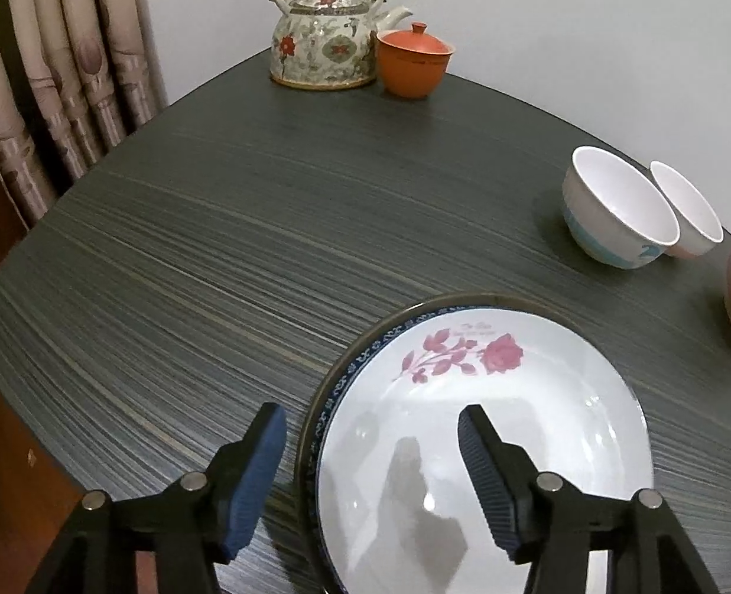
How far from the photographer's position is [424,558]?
0.392ft

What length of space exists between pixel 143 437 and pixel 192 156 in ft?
0.759

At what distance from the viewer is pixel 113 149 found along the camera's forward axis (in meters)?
0.280

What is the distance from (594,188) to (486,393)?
0.741ft

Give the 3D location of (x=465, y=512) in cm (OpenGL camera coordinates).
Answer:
(4.4, -9.4, -13.5)

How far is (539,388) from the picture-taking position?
0.512 feet

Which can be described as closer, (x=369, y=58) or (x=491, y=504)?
(x=491, y=504)

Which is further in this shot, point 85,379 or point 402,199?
point 402,199

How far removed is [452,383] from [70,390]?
0.714 ft

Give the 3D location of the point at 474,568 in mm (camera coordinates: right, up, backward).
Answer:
(46, -115, -118)

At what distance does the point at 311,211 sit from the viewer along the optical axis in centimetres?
24.9

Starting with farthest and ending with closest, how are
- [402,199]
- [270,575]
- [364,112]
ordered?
1. [364,112]
2. [402,199]
3. [270,575]

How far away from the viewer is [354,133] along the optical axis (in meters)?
0.309

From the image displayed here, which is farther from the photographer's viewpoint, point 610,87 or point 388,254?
point 610,87

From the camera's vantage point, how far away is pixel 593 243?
226 mm

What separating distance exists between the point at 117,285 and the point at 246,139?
0.560ft

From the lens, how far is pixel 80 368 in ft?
0.556

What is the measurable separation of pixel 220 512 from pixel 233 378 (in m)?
0.123

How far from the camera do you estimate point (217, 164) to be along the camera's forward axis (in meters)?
0.271

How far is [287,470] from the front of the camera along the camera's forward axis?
15.6 cm

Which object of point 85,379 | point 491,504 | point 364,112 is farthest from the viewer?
point 364,112

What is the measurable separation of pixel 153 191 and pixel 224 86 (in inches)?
7.48

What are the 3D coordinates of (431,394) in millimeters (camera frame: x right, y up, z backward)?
(29, -42, -154)
